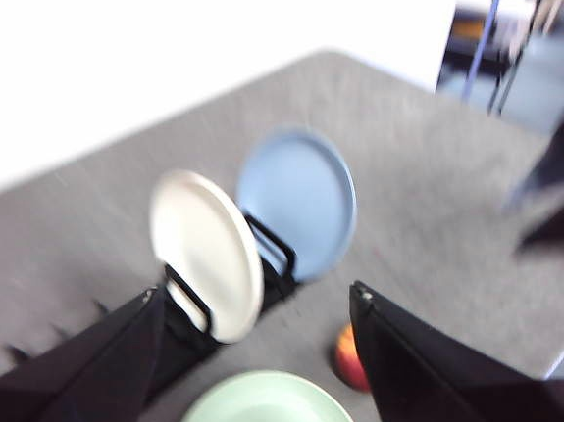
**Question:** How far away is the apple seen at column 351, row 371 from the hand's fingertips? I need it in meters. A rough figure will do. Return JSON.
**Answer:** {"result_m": 0.41}

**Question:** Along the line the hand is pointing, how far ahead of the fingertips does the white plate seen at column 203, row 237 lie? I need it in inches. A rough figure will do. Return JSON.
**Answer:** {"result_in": 15}

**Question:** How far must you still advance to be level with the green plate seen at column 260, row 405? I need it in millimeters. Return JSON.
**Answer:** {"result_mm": 278}

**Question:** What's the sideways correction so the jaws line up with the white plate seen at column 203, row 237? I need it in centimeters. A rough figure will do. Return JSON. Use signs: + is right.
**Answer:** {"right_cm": -7}

